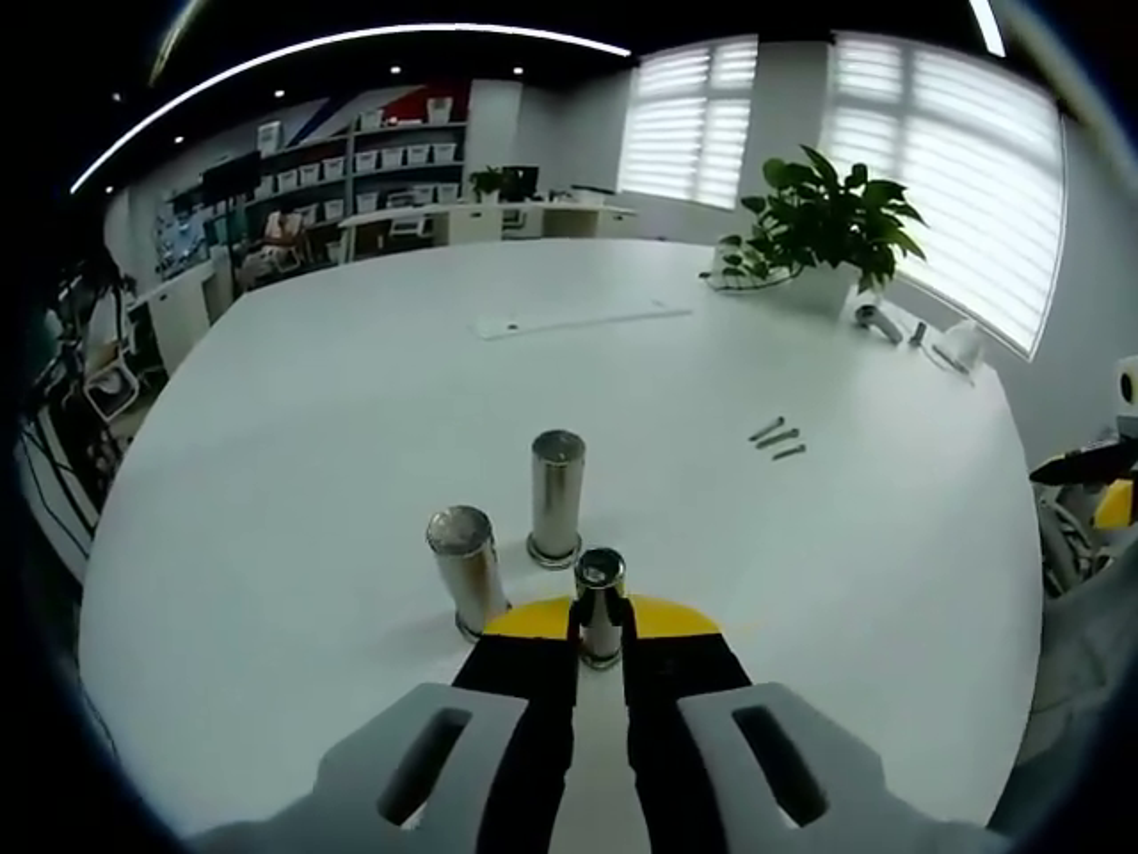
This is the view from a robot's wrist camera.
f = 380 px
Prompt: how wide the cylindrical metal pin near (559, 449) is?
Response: About 0.018 m, judging by the image.

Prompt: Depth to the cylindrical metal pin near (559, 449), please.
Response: I'd estimate 0.138 m.

